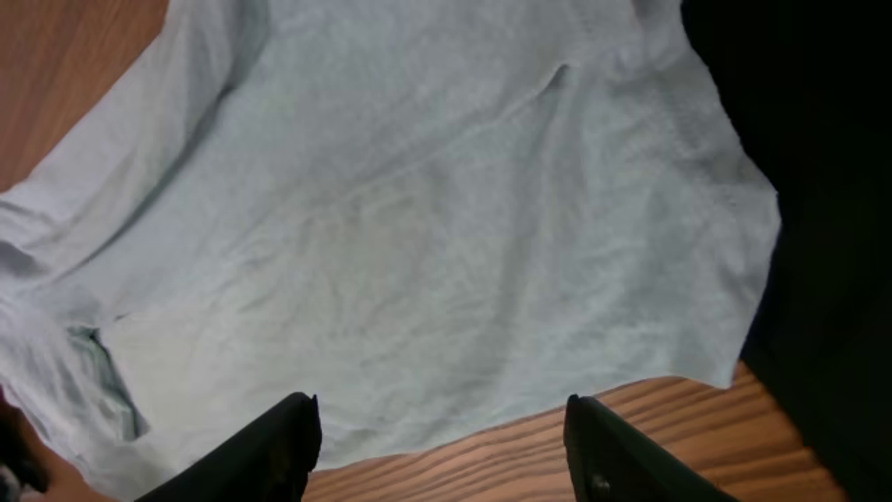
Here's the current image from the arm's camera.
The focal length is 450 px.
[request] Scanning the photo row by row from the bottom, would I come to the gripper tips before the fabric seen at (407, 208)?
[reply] Yes.
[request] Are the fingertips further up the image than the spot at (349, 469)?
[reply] Yes.
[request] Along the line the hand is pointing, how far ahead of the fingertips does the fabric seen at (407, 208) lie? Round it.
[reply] 0.14m.
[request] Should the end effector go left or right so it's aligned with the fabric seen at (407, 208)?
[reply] Left.
